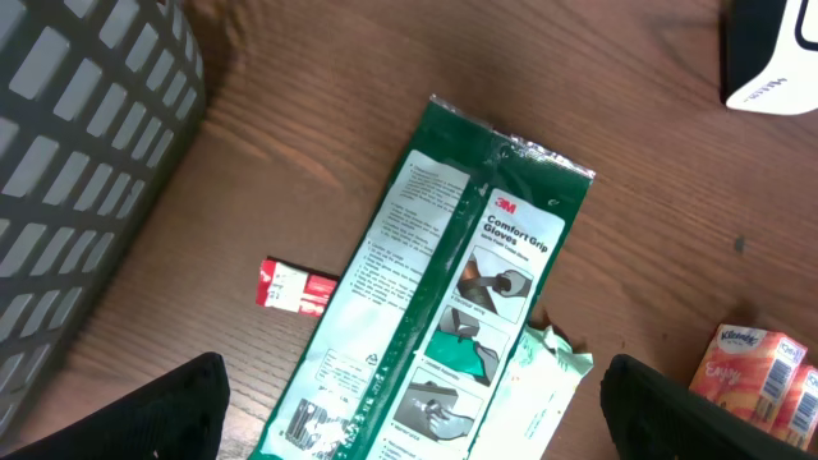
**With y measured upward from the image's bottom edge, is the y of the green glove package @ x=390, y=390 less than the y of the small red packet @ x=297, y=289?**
yes

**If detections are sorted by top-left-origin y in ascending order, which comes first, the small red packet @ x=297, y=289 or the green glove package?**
the small red packet

